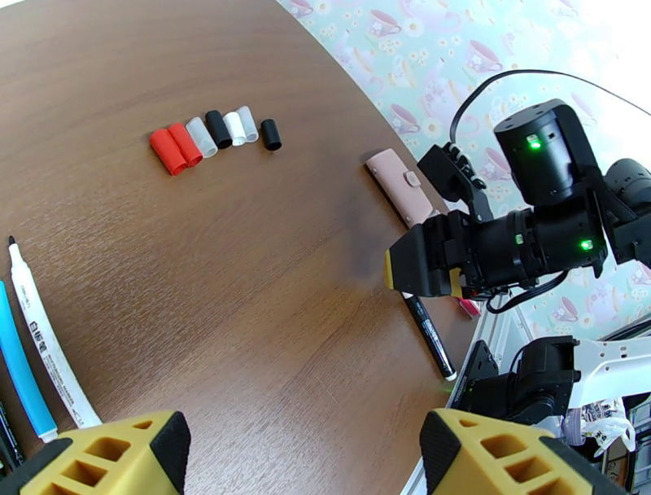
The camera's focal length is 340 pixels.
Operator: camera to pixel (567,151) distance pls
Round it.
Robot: about 6 inches
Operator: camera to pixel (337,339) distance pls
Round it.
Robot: about 11 inches
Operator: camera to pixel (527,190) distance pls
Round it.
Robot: about 8 inches
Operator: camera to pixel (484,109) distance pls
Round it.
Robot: about 19 inches
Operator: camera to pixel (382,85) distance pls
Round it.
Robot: about 22 inches
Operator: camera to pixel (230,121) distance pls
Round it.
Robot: about 11 inches
